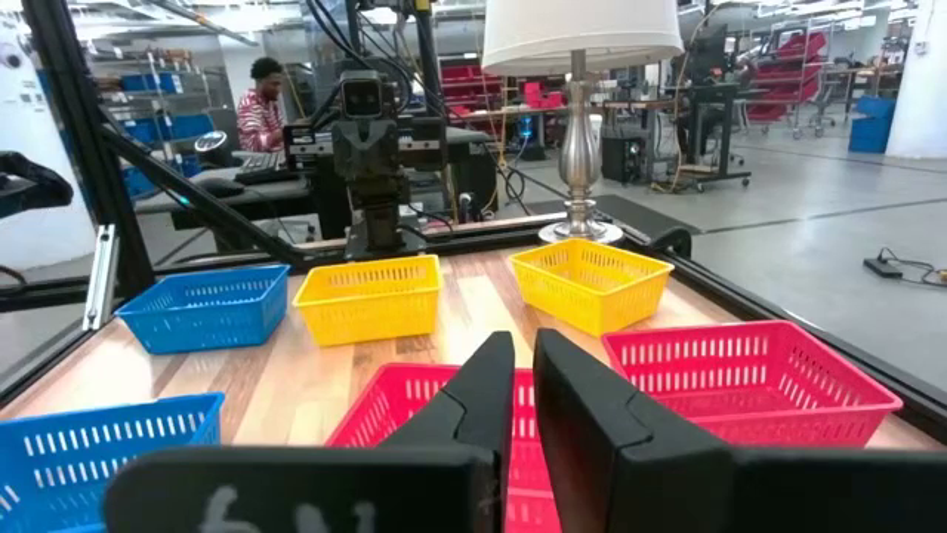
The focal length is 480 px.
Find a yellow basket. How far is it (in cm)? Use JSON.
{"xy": [366, 301], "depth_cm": 49.9}
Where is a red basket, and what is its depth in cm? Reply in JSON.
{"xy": [747, 378], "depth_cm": 38.2}
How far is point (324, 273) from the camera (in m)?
0.59
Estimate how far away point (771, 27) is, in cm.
400.6
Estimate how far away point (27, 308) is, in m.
0.63
